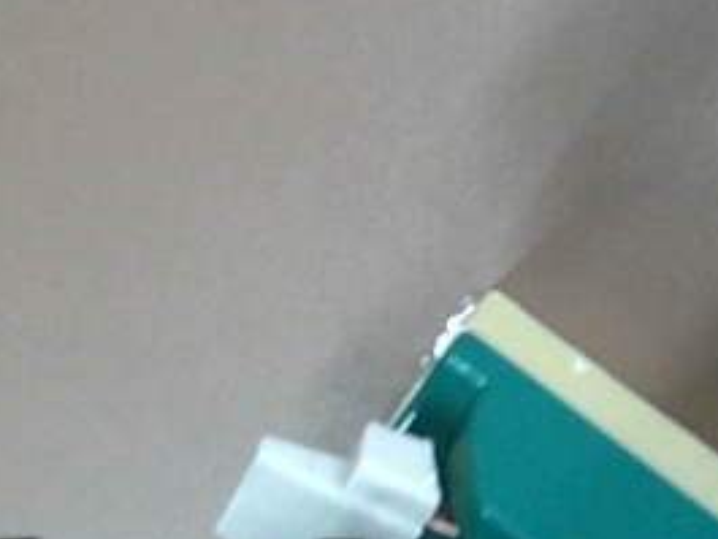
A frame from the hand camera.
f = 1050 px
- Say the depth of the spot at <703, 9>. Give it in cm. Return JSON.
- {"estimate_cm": 15.7}
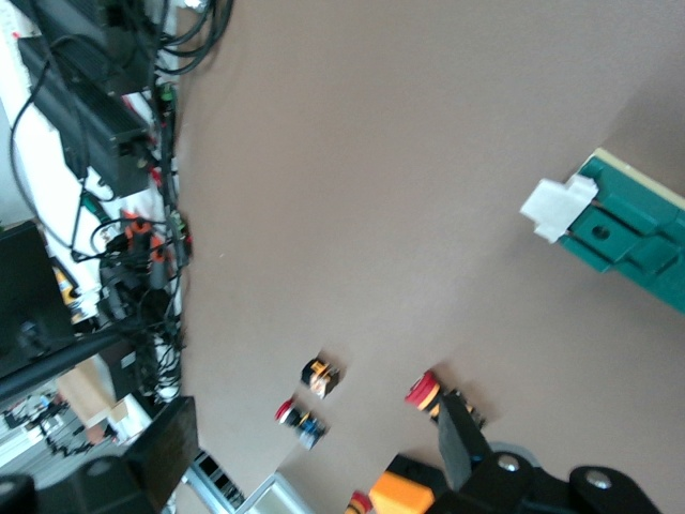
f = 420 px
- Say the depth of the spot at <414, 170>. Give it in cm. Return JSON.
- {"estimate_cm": 33.2}
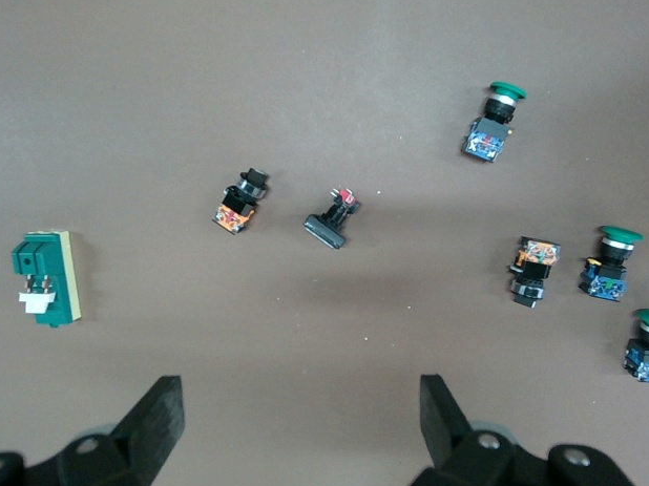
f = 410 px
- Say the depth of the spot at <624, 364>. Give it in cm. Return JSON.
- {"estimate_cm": 47.7}
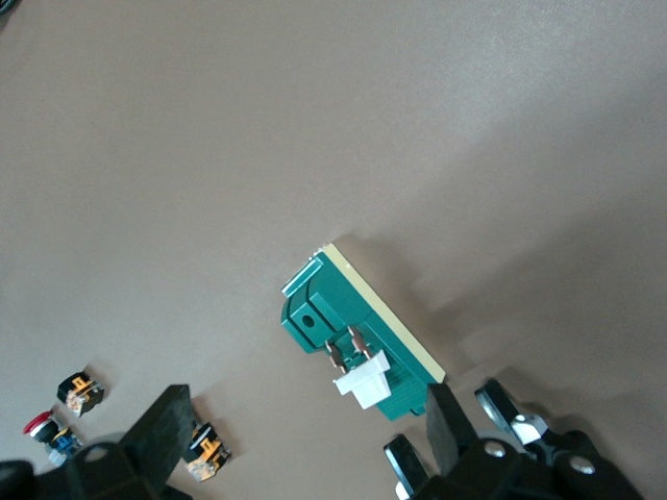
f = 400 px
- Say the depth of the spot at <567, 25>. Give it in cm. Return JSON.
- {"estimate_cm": 18.5}
